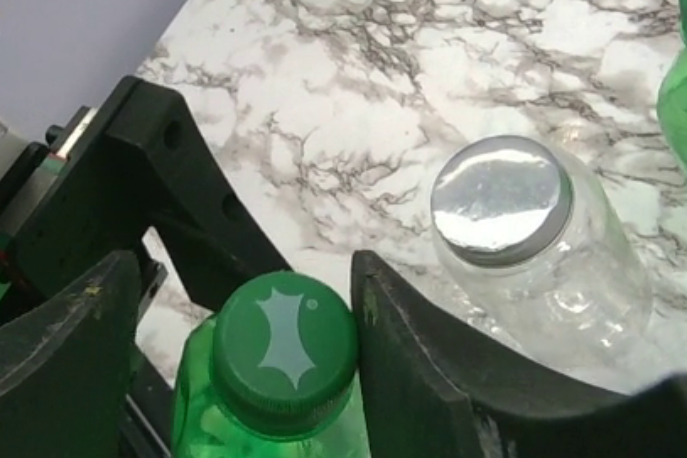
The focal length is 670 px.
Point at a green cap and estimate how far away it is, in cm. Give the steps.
Location: (286, 338)
Endpoints: (285, 272), (285, 435)
Size in the image = 435 - 272 = 163 px
True size ≈ 3.2 cm
Distance = focal length * true size / size in the image = 670 * 3.2 / 163 = 13.2 cm
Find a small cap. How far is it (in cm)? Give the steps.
Location: (503, 193)
Endpoints: (453, 249), (550, 153)
Size in the image = sqrt((550 - 453)^2 + (249 - 153)^2) = 136 px
True size ≈ 5.2 cm
Distance = focal length * true size / size in the image = 670 * 5.2 / 136 = 25.6 cm
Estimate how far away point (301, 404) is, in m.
0.126
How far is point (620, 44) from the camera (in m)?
0.399
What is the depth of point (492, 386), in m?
0.075
